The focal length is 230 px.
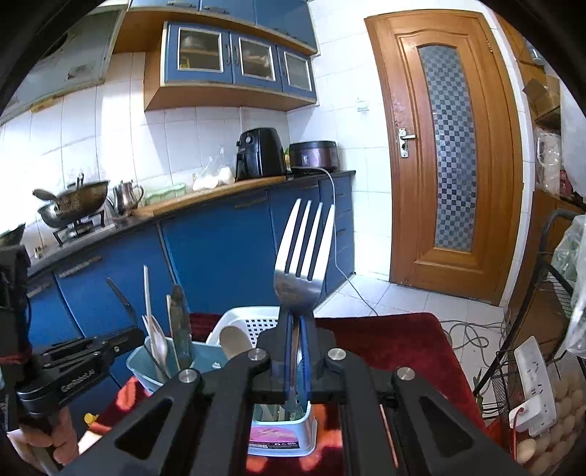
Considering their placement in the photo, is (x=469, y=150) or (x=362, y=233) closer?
(x=469, y=150)

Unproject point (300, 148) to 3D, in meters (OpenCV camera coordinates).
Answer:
(0.043, -0.657, 1.283)

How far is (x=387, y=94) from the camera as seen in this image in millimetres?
1008

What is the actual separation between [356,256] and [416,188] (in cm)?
69.7

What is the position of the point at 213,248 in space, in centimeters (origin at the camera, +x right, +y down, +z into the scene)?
(-28.4, -2.1, 76.1)

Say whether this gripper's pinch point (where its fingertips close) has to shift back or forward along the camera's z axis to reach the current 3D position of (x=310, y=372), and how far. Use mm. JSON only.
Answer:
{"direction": "back", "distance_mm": 55}

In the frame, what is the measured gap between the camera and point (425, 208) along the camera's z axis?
1.162 meters

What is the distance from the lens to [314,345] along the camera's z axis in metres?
0.087

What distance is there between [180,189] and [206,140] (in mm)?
374

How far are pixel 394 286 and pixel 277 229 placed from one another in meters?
0.986

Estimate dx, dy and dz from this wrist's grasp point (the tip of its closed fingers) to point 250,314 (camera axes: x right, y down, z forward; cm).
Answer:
(-7.2, 6.1, 22.1)

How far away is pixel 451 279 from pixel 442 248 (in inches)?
8.37

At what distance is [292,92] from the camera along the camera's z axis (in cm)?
114.9

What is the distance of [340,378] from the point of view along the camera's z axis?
0.235 feet

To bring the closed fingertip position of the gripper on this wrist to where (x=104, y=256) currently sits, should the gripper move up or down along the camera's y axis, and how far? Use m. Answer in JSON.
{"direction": "up", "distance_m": 0.030}

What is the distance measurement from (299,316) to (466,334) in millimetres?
1287

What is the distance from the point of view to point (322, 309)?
4.484 ft

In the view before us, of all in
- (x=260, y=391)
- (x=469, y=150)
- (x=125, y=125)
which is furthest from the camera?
(x=469, y=150)

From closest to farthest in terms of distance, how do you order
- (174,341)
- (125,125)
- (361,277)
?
(174,341), (125,125), (361,277)

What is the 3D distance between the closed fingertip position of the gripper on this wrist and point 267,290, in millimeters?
902

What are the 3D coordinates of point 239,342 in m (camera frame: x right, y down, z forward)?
(-0.049, 0.080, 0.188)

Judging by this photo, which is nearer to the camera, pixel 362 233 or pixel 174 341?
pixel 174 341

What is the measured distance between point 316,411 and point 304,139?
67.44 inches

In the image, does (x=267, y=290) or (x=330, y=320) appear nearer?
(x=330, y=320)

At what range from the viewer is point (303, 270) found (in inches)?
4.43

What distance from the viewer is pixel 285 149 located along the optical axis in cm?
162.0

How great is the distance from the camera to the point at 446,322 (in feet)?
3.368
